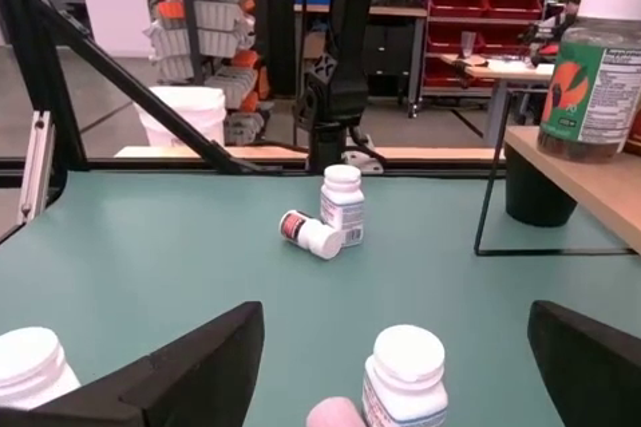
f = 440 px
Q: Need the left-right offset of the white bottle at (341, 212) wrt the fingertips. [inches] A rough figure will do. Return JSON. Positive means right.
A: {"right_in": -1}
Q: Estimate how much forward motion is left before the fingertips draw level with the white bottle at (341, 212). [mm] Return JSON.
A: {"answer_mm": 348}
